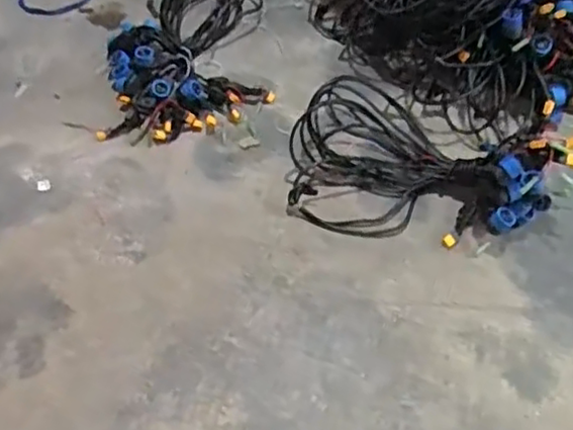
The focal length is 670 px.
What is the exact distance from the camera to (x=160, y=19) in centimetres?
132.8

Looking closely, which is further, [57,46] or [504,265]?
[57,46]

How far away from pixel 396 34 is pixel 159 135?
1.501 feet

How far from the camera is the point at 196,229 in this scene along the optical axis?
41.06 inches

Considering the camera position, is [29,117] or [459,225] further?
[29,117]

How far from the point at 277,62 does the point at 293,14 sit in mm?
134

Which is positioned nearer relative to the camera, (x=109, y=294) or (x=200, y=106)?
(x=109, y=294)

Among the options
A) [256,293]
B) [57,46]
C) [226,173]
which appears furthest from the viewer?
[57,46]

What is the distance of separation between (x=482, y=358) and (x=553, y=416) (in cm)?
11.1

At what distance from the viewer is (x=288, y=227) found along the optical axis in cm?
105.3

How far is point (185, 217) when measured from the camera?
1058 mm

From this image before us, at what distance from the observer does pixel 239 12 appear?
1.310 meters

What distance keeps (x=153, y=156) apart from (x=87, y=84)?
0.246 m

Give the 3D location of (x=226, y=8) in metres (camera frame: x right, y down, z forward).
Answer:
(-0.117, -0.404, 1.307)

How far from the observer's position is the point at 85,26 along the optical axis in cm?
136.3

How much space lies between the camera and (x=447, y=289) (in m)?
0.987

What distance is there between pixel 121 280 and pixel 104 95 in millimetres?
403

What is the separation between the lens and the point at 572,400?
0.908 m

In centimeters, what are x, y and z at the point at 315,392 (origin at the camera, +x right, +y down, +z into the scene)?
(3.9, 23.7, 90.5)

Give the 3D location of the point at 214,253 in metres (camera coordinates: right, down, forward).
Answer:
(-0.109, 0.058, 1.018)

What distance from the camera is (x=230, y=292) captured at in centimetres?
98.2

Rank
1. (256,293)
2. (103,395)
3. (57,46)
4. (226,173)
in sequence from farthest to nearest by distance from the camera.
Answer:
1. (57,46)
2. (226,173)
3. (256,293)
4. (103,395)

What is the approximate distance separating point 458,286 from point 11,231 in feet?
2.270
